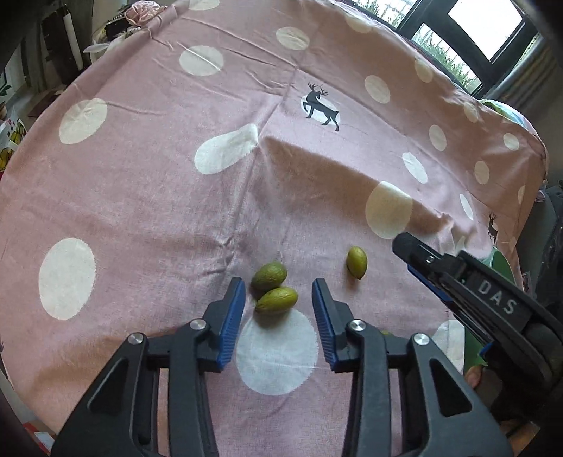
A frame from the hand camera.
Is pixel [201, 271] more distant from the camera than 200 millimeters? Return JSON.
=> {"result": false}
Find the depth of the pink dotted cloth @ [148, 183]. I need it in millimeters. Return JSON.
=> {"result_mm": 158}
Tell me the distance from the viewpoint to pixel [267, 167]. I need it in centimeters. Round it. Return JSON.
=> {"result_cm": 18}
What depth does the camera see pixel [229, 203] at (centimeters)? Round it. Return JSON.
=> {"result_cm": 14}
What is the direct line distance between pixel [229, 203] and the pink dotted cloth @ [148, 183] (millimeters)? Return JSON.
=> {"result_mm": 84}
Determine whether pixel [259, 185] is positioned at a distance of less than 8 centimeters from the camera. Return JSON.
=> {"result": false}
